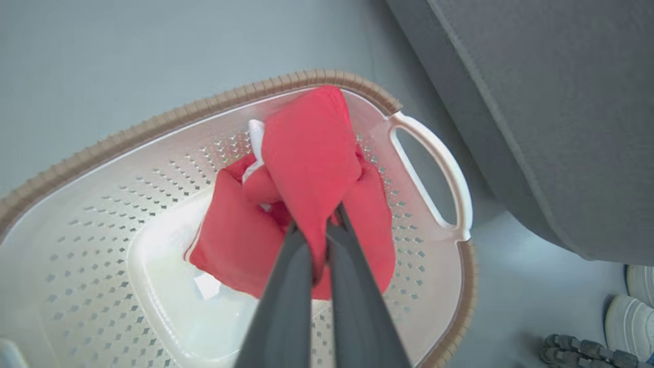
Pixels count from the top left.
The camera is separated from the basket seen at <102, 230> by 0.197 meters.
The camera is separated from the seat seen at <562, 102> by 0.213 meters.
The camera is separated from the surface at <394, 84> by 0.395 meters.
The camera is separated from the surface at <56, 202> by 0.144 meters.
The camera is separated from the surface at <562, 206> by 0.248 meters.
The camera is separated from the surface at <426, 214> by 0.214 meters.
